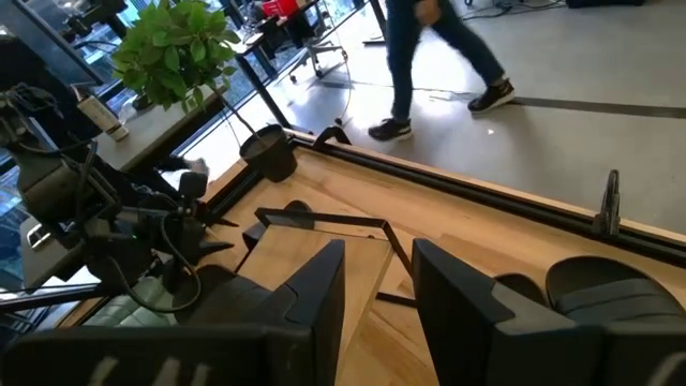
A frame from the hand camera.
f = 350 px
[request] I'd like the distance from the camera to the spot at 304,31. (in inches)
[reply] Estimated at 130.2 in.
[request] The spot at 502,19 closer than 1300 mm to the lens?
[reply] no
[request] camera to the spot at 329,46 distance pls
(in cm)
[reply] Roughly 348.8 cm.
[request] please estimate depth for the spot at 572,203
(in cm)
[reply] About 141.1 cm from the camera.
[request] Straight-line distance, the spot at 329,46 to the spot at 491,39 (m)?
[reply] approx 1.580 m
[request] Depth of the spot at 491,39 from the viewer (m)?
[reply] That's 2.610 m.
